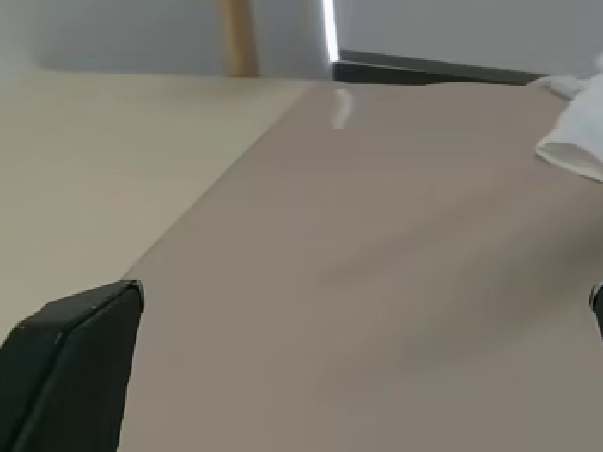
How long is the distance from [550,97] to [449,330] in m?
0.355

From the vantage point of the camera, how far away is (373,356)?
33.6 cm

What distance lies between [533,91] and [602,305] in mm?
578

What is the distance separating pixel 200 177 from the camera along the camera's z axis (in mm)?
546

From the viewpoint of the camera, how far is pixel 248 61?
0.759 metres

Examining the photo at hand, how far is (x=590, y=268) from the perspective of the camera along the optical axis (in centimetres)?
38.9

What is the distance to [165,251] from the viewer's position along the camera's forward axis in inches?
17.68

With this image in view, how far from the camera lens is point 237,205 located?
49.8 centimetres

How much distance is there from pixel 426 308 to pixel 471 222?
3.92 inches

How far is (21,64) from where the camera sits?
0.798 metres

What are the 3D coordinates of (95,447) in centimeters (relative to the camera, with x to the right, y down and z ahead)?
(-2.5, 2.7, 7.9)

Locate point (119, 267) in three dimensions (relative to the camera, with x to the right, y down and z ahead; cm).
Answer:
(-11.9, 2.7, 43.7)

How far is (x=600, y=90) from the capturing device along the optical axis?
526mm

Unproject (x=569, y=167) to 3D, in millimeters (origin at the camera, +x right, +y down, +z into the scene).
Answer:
(196, -43, 499)

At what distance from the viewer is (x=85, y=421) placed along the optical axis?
76 mm
